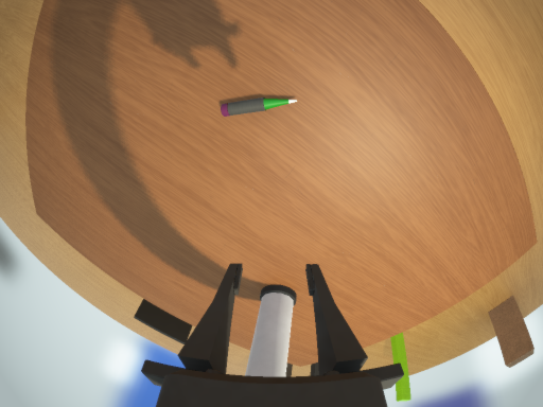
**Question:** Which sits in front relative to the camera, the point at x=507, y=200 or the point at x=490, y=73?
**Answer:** Comparing the point at x=507, y=200 and the point at x=490, y=73, the smaller distance from the camera belongs to the point at x=507, y=200.

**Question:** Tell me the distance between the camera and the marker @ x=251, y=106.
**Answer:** Seen from the camera, the marker @ x=251, y=106 lies at a depth of 289 millimeters.

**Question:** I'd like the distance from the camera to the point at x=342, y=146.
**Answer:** The point at x=342, y=146 appears at a camera distance of 321 millimeters.

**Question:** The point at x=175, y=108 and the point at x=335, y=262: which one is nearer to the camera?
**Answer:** Of the point at x=175, y=108 and the point at x=335, y=262, nearest the camera position is the point at x=175, y=108.

